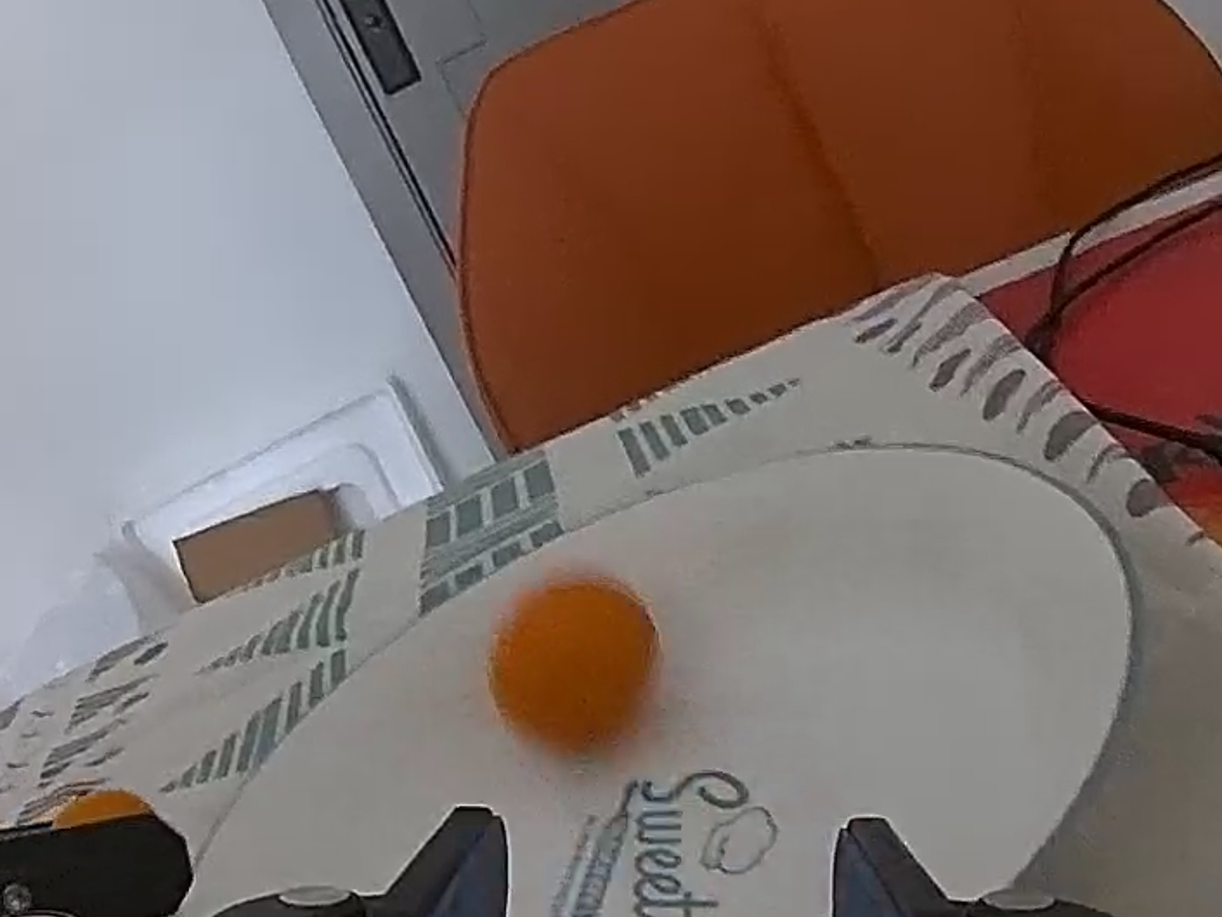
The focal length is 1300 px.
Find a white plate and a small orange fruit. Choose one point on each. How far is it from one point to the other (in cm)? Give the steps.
White plate: pixel (890, 633), depth ~ 28.1 cm
Small orange fruit: pixel (572, 657), depth ~ 30.8 cm
Offset across the image ~ 7.2 cm
Depth offset = 30.8 - 28.1 = 2.7 cm
Straight-line distance = sqrt(offset across the image**2 + depth offset**2) = sqrt(7.2**2 + 2.7**2) = 7.7 cm
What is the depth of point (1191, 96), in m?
0.676
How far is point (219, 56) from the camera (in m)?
1.564
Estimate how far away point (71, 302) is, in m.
1.659
